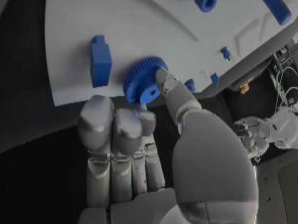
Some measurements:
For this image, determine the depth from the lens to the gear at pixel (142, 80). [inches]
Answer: 5.0 in
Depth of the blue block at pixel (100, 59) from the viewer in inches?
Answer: 2.2 in
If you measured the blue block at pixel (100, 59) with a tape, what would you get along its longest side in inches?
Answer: 1.2 in
